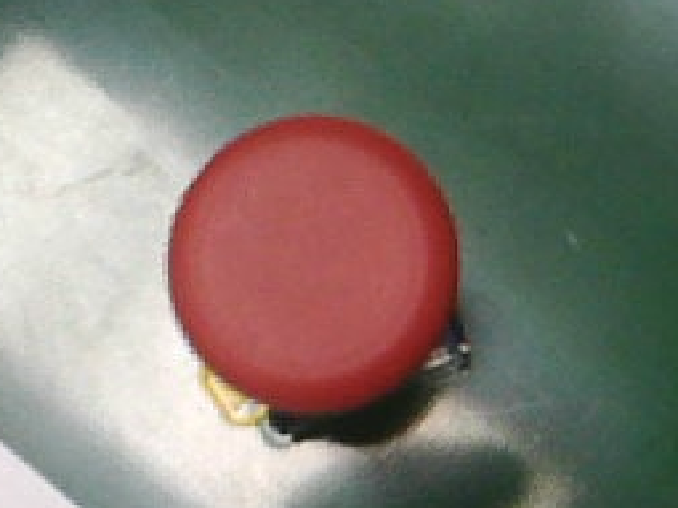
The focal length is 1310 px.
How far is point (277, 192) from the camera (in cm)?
15.0
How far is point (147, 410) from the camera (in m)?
0.242
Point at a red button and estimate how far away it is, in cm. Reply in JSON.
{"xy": [312, 259], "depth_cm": 15.0}
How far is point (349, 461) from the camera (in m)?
0.239
